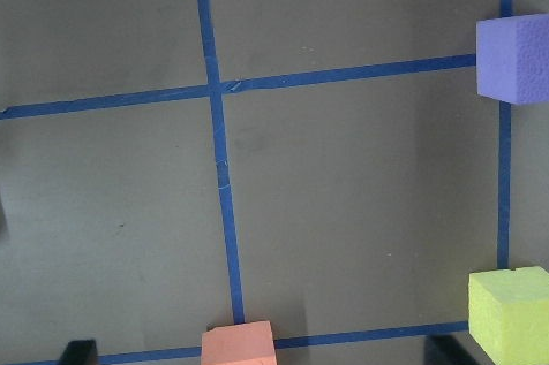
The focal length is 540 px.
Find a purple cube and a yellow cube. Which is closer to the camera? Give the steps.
Purple cube: at (529, 53), depth ≈ 37.0 cm
Yellow cube: at (524, 312), depth ≈ 41.6 cm
Depths: 37.0 < 41.6
Answer: purple cube
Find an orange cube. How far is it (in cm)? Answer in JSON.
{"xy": [237, 360], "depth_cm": 43.0}
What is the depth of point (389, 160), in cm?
45.2
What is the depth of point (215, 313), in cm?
48.6
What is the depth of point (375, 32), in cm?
42.9
